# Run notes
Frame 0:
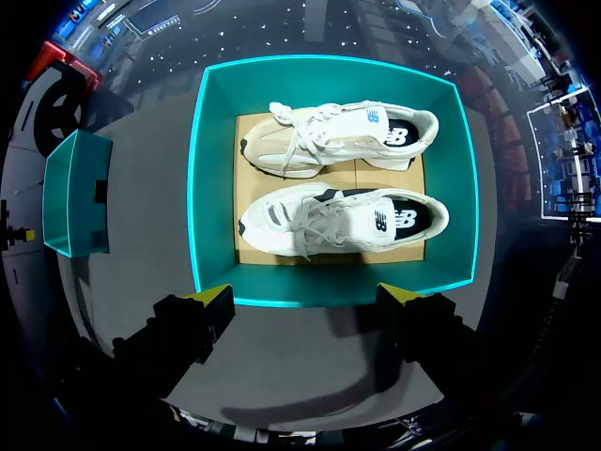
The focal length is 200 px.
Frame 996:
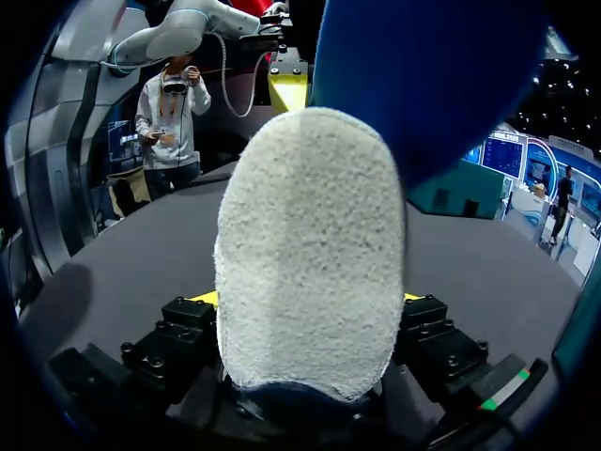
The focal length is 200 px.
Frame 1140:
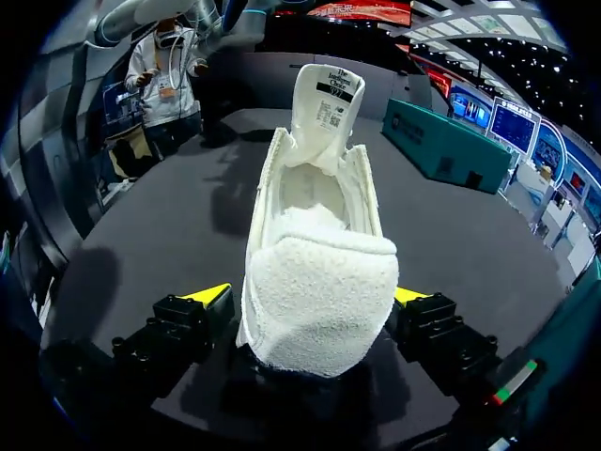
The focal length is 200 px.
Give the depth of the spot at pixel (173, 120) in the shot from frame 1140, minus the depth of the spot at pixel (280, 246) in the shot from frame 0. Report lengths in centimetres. 64 cm.
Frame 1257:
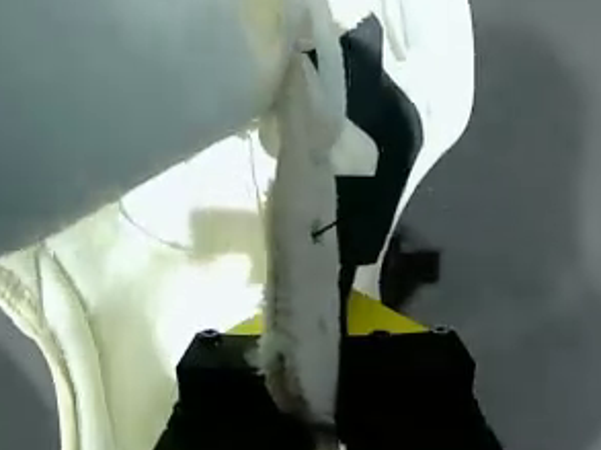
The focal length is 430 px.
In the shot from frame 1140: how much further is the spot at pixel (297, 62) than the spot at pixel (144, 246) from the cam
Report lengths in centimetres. 169 cm.
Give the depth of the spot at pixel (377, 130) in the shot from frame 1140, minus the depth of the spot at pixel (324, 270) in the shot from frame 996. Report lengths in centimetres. 62 cm.
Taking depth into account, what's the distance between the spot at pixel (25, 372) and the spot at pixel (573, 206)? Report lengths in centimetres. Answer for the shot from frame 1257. 36 cm.
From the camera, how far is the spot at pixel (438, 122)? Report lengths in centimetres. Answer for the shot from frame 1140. 32 cm.
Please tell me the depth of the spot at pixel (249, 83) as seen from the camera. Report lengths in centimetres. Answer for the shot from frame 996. 214 cm.
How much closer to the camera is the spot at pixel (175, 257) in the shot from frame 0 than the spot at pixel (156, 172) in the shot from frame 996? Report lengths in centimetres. 63 cm.
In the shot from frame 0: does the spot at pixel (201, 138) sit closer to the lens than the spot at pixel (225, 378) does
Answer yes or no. Yes.
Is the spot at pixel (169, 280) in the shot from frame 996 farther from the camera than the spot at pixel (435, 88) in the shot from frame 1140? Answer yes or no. No.
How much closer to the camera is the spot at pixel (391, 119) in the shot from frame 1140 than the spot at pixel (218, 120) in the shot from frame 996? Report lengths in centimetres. 172 cm.
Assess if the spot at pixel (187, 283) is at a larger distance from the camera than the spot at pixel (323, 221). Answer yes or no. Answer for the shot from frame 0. Yes.
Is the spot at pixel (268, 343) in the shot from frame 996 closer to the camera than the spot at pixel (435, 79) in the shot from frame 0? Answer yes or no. Yes.
